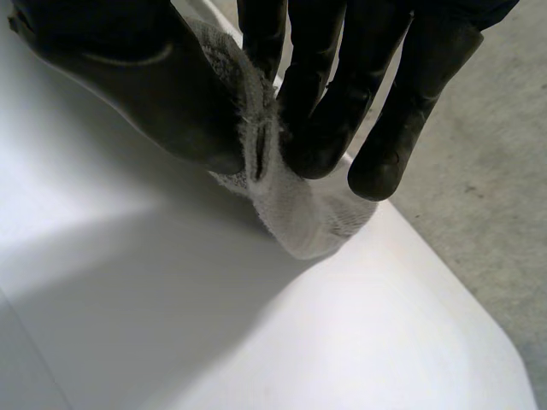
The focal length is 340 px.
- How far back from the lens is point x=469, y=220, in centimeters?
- approx. 52.7 centimeters
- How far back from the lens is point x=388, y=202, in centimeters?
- approx. 56.6 centimeters
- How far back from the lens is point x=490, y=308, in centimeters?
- approx. 53.5 centimeters
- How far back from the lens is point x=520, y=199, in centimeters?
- approx. 49.1 centimeters
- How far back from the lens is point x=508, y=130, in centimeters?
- approx. 48.2 centimeters
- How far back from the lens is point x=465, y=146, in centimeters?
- approx. 51.1 centimeters
